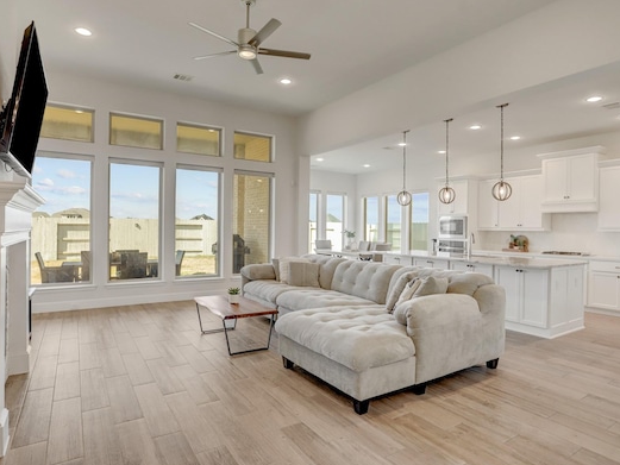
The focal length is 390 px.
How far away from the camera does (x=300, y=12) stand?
12.6 ft

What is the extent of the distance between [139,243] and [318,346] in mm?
4574

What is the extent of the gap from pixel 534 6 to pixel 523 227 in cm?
508

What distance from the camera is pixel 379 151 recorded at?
8.74 m

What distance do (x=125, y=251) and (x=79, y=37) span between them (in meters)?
3.11

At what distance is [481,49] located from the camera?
4.03m

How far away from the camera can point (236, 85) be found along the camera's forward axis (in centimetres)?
585

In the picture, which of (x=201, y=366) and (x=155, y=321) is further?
(x=155, y=321)

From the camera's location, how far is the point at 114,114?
6147 millimetres

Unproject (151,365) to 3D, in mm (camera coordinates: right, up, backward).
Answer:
(-1417, -1200, -3559)

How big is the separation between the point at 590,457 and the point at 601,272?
17.0ft

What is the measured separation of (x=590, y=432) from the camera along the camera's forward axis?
2.34 meters

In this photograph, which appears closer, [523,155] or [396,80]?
[396,80]

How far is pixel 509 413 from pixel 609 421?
2.06ft

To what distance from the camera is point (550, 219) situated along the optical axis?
24.2 ft

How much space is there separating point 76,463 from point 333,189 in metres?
10.3

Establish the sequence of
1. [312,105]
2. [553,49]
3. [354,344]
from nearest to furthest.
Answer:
[354,344] < [553,49] < [312,105]

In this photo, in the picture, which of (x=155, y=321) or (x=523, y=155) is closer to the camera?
(x=155, y=321)

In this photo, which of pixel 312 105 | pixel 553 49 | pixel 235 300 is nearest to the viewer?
pixel 553 49

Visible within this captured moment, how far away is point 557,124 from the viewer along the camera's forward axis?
6.14 metres

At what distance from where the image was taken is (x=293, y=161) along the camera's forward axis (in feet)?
25.1

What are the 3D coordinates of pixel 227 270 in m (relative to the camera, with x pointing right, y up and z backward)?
(-1.46, -0.68, -7.02)

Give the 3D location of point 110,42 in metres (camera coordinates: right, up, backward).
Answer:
(-2.31, 2.21, -4.62)
